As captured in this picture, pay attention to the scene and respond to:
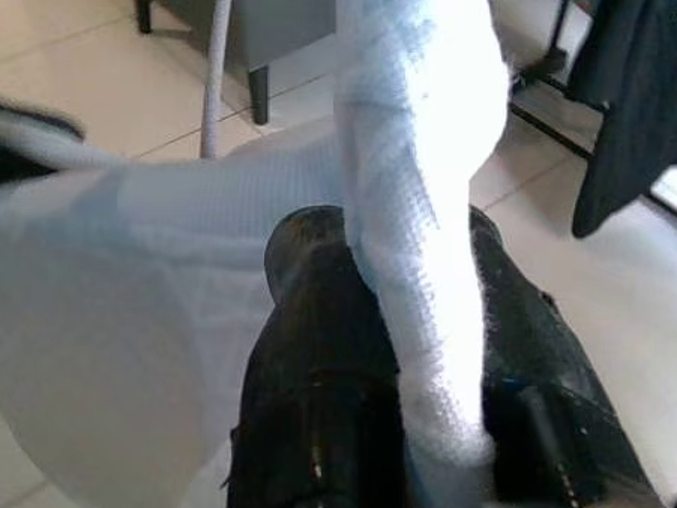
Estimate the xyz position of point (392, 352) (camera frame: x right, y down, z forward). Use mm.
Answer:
(6, 10, 62)

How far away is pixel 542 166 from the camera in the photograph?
1102mm

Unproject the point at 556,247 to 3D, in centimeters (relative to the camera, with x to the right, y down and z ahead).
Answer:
(35.1, -1.1, 97.1)

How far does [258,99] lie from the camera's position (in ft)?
3.81

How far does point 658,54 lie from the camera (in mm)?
758

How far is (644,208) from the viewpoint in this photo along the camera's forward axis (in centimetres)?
102.2

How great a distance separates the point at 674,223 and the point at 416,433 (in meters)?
1.09

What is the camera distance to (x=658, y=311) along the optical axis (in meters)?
0.89

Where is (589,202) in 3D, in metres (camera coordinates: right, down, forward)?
(0.376, -0.078, 0.904)

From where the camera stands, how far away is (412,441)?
0.197 ft

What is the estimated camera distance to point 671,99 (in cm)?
83.3

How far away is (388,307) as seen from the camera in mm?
61

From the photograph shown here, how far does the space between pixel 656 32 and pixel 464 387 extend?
823mm

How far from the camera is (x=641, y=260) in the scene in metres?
0.95
